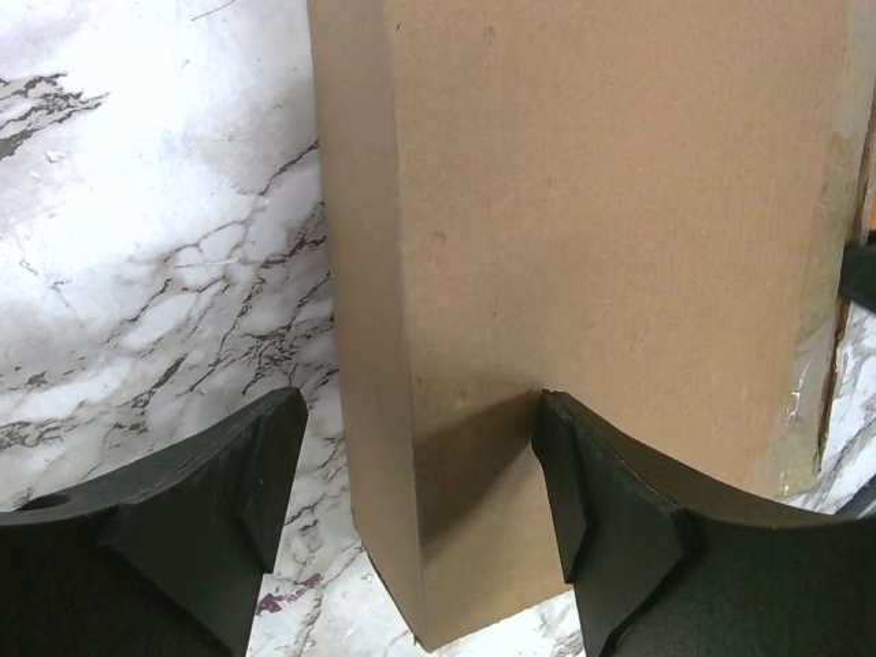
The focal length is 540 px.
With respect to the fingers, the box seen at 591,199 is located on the right.
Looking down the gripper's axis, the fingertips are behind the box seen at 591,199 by 36 mm.
